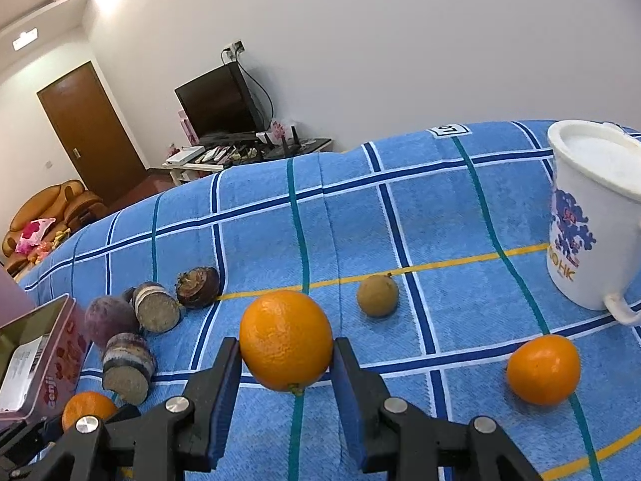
1. Please work out how wide the small tan longan is. Tell me briefly.
It's about 2.7 centimeters across.
2. Find the depth of the small tan longan. Tell me briefly.
Around 18.5 centimeters.
